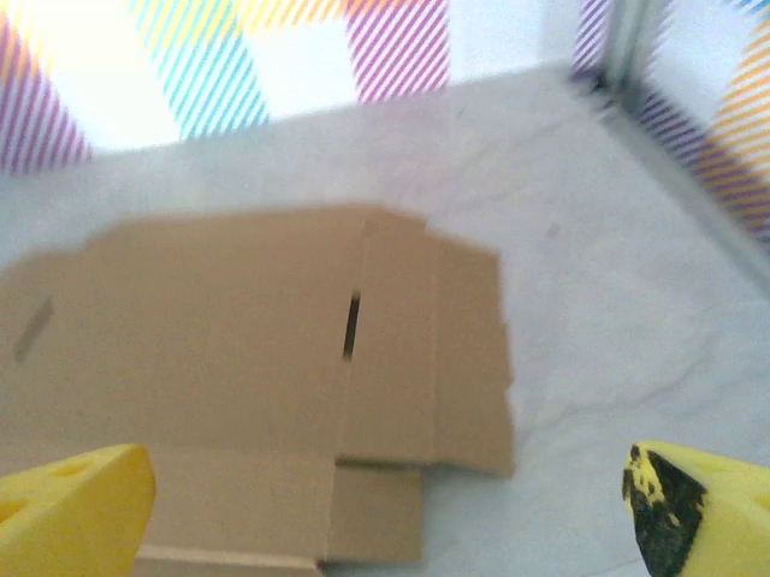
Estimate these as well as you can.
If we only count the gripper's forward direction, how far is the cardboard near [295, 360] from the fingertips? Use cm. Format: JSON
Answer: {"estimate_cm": 13.4}
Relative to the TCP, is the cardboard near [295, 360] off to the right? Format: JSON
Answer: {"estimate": false}
